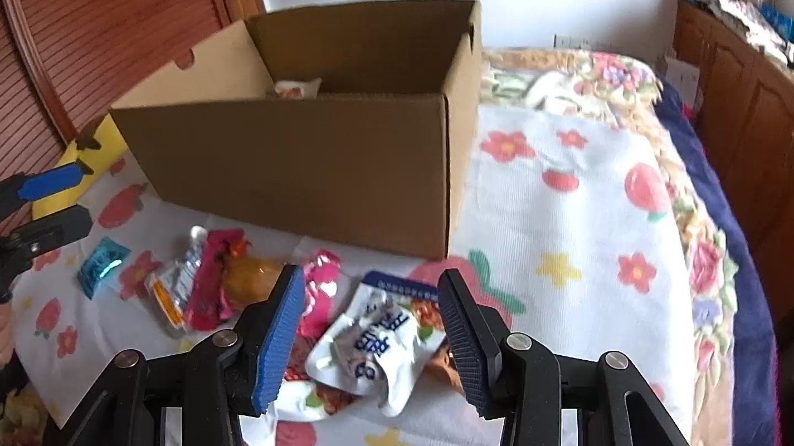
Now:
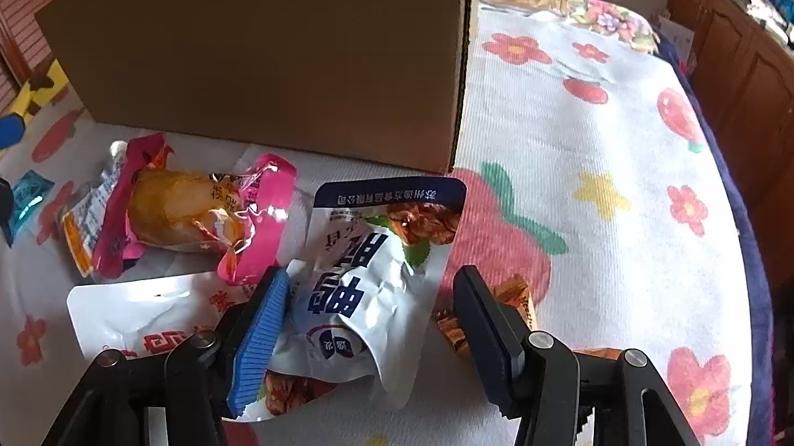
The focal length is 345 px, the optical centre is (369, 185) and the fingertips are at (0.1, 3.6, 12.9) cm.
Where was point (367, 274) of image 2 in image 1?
[394, 336]
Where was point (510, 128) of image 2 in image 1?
[493, 222]
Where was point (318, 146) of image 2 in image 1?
[349, 239]
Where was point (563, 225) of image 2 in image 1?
[523, 293]
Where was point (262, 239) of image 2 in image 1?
[320, 307]
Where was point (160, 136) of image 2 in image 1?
[238, 230]
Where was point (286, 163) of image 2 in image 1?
[332, 255]
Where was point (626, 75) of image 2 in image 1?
[599, 158]
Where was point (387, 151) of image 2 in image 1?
[399, 244]
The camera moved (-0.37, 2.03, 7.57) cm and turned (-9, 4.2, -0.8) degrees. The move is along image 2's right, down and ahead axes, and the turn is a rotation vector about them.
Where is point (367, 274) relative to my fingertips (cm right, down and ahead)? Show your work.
Same point in image 1: (394, 336)
Lens distortion: small
Corrected for the turn = (394, 336) rotated by (9, -4.2, 0.8) degrees = (366, 275)
Disparity in x = 366 − 367 = -1 px, too small to triangulate
Depth by eye ≈ 10.8 cm
Right of the camera = (x − centre x) × depth ÷ focal length = (367 − 369) × 10.8 ÷ 345 = -0.1 cm
Down from the camera = (y − centre y) × depth ÷ focal length = (274 − 185) × 10.8 ÷ 345 = 2.8 cm
Offset = (right, down, depth) − fingertips = (-0.1, 2.8, 10.8) − (0.1, 3.6, 12.9) = (-0.2, -0.8, -2.1) cm
Between the fingers? maybe
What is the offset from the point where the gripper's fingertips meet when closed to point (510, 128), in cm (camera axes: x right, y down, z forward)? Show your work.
Same point in image 1: (493, 222)
Lens distortion: small
Corrected for the turn = (493, 222) rotated by (9, -4.2, 0.8) degrees = (464, 169)
Disparity in x = 464 − 510 = -46 px
Pixels from centre = 464 − 369 = 95 px
Depth = (focal length × move right − pixels from centre × move ahead) ÷ disparity = (345 × (-0.37) − 95 × 7.57) ÷ (-46) = (-127.65 − 719.15) ÷ (-46) = -846.8 ÷ (-46) = 18.4 cm
Right of the camera ≈ 8.1 cm
Down from the camera ≈ -3.2 cm
Offset = (right, down, depth) − fingertips = (8.1, -3.2, 18.4) − (0.1, 3.6, 12.9) = (8.0, -6.8, 5.5) cm
Between the fingers? no
